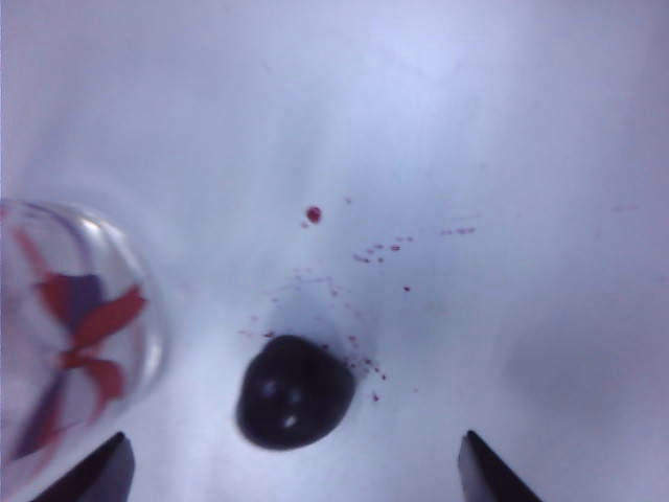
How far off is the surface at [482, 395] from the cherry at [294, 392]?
About 0.050 m
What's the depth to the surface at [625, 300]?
About 0.115 m
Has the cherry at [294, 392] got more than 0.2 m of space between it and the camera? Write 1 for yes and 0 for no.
0
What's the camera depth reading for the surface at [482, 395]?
About 0.124 m
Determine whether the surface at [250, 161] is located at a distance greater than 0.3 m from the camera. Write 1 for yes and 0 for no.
0
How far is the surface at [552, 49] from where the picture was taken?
About 0.115 m
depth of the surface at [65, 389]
About 0.112 m
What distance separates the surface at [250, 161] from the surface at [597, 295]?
About 0.096 m
